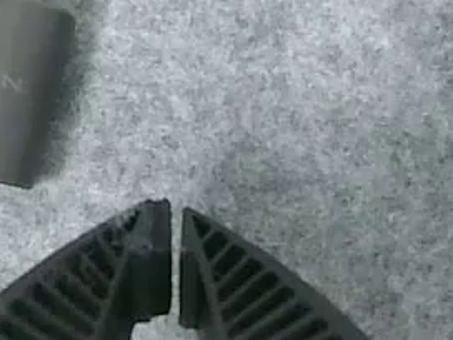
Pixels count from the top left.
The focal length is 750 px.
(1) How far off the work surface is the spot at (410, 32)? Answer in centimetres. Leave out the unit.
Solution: 0.0
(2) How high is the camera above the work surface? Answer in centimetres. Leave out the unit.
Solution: 14.7
